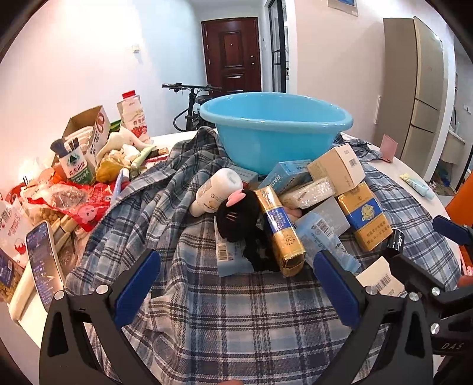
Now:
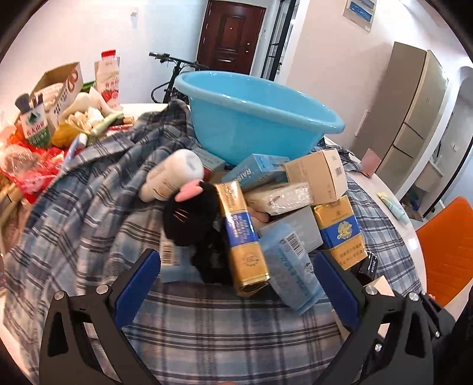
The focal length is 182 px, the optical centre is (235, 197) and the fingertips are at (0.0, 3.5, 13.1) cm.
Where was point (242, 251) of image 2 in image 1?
[281, 235]
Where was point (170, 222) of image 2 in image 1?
[223, 224]
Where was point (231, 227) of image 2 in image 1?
[271, 219]
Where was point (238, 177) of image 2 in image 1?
[270, 183]
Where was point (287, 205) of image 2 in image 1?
[313, 198]
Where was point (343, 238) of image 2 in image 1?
[367, 219]
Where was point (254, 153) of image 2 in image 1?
[280, 161]
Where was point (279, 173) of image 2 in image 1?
[304, 174]
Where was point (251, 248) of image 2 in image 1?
[288, 232]
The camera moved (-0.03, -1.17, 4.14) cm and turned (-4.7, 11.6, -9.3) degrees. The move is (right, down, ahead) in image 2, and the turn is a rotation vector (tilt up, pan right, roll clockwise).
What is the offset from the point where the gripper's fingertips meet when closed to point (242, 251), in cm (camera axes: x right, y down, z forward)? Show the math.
Match in image 1: (281, 235)
Lens distortion: small
With the camera's turn undone = (281, 235) rotated by (4.7, -11.6, 9.3) degrees = (238, 223)
Parallax in y = 223 - 251 = -28 px
Pixels from centre = 223 - 197 = 26 px
Depth = (focal length × move down - pixels from centre × move ahead) / parallax = (182 × (-1.17) - 26 × 4.14) / (-28) = (-212.94 - 107.64) / (-28) = -320.58 / (-28) = 11.4 cm
Right of the camera = (x - centre x) × depth / focal length = (242 - 235) × 11.4 / 182 = 0.4 cm
Down from the camera = (y - centre y) × depth / focal length = (251 - 197) × 11.4 / 182 = 3.4 cm
Offset = (right, down, depth) - fingertips = (0.4, 3.4, 11.4) - (0.0, 3.5, 13.1) = (0.4, -0.1, -1.7) cm
Between the fingers? yes
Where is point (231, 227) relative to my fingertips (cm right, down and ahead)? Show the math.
Match in image 1: (271, 219)
Lens distortion: small
With the camera's turn undone = (271, 219) rotated by (4.7, -11.6, 9.3) degrees = (231, 206)
Parallax in y = 206 - 227 = -21 px
Pixels from centre = 206 - 197 = 9 px
Depth = (focal length × move down - pixels from centre × move ahead) / parallax = (182 × (-1.17) - 9 × 4.14) / (-21) = (-212.94 - 37.26) / (-21) = -250.2 / (-21) = 11.9 cm
Right of the camera = (x - centre x) × depth / focal length = (231 - 235) × 11.9 / 182 = -0.3 cm
Down from the camera = (y - centre y) × depth / focal length = (227 - 197) × 11.9 / 182 = 2.0 cm
Offset = (right, down, depth) - fingertips = (-0.3, 2.0, 11.9) - (0.0, 3.5, 13.1) = (-0.3, -1.5, -1.2) cm
Between the fingers? maybe
